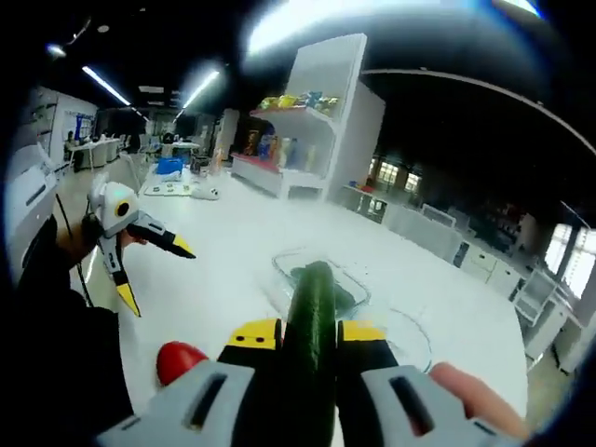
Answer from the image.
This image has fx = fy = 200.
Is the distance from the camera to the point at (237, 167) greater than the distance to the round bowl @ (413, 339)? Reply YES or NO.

YES.

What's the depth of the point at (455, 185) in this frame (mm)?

2782mm.

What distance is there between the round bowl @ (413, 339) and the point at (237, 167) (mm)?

1484mm.

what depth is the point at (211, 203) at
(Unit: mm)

766mm.

